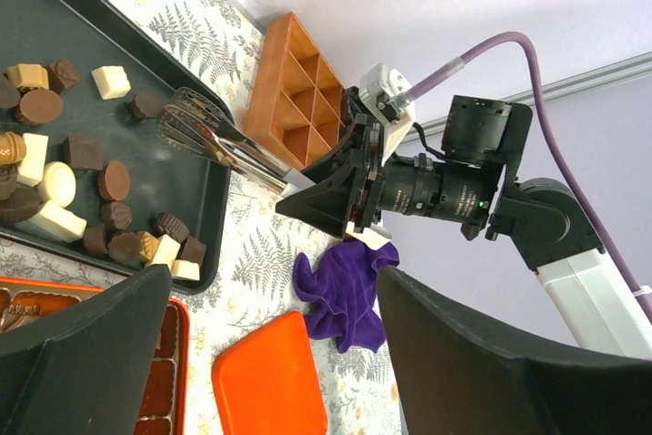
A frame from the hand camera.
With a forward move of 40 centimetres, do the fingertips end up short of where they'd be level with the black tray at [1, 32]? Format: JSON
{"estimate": false}
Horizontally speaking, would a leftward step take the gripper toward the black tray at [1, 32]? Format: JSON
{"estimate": true}
